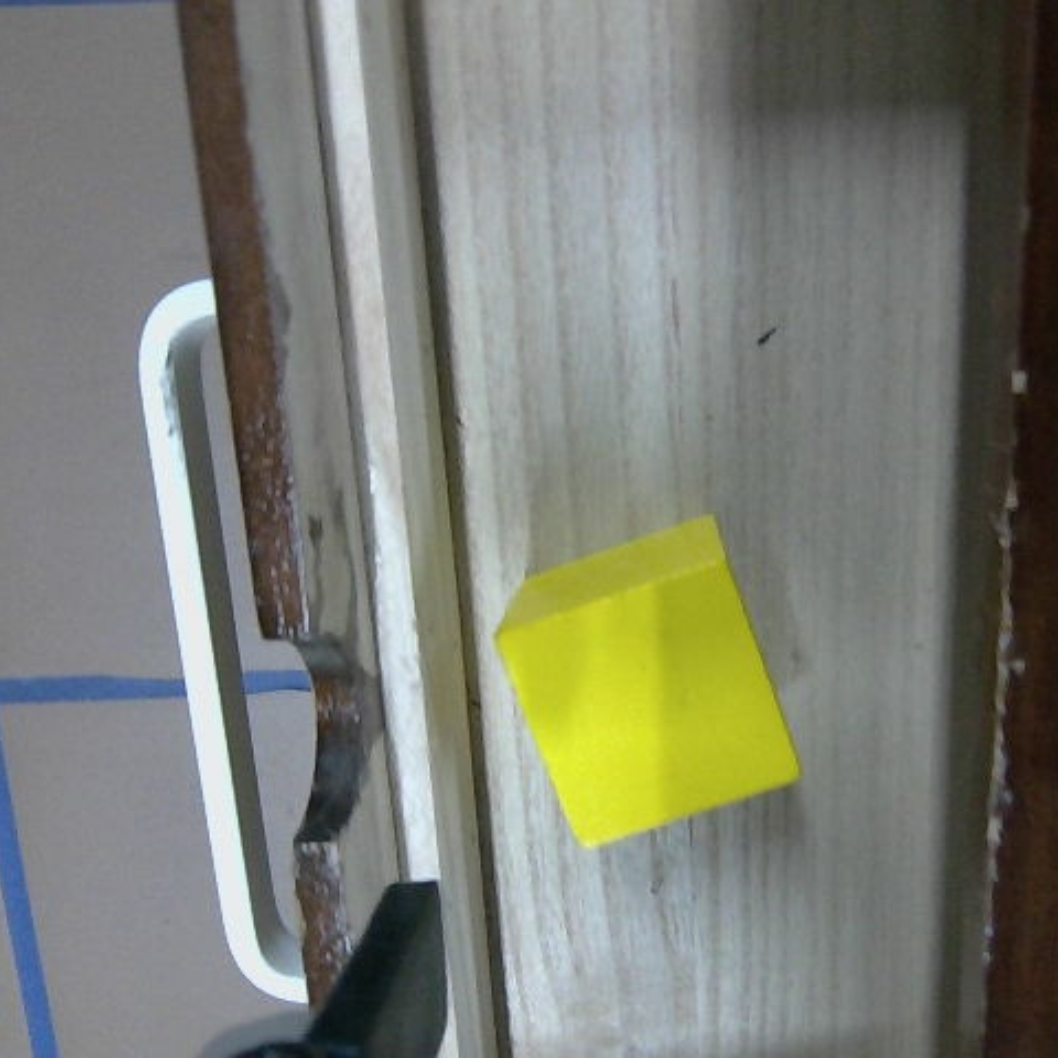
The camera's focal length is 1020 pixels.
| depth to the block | 202 millimetres. |
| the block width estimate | 48 millimetres. |
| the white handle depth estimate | 204 millimetres. |
